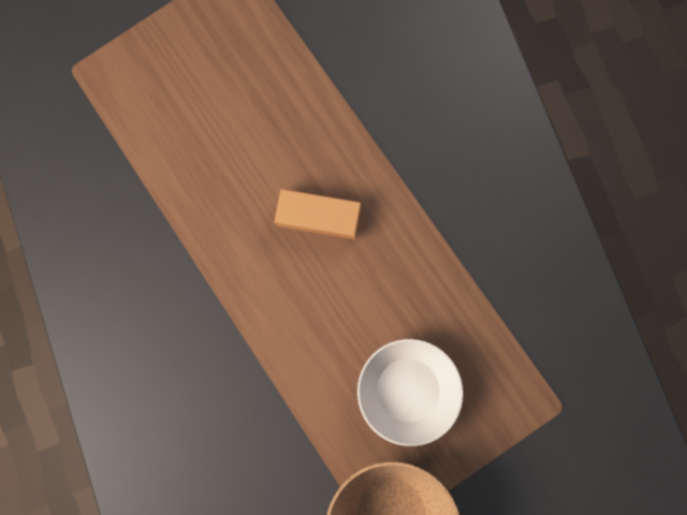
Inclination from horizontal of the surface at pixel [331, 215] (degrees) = 0°
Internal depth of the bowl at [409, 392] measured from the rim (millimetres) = 25 millimeters
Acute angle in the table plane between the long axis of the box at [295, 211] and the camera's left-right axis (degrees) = 10°
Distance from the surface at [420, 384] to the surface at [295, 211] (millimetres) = 212 millimeters
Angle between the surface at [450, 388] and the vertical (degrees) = 35°
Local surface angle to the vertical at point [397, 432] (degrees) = 35°
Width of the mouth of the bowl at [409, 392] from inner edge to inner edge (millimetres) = 96 millimeters
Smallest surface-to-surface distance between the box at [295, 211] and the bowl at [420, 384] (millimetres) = 111 millimeters
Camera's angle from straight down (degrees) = 8°
